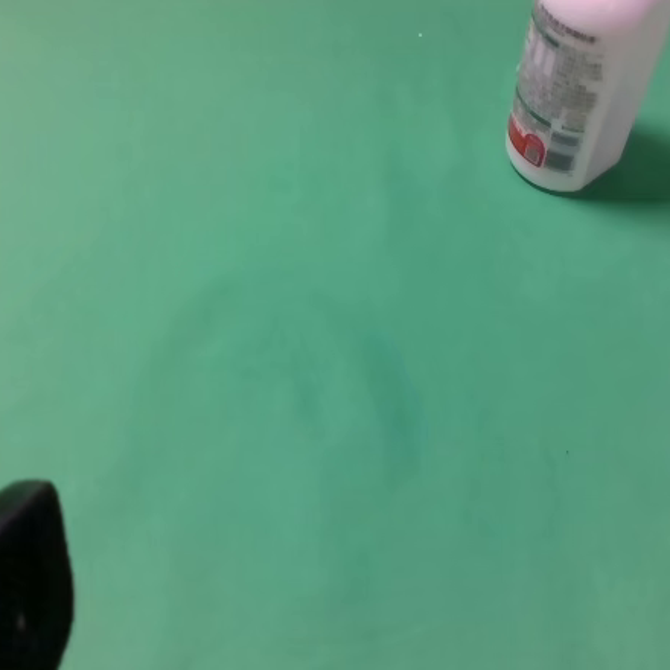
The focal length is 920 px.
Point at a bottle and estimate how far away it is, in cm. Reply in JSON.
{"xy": [590, 67], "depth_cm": 38.0}
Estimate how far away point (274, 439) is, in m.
0.377
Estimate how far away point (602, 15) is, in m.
0.358
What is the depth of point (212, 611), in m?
0.340
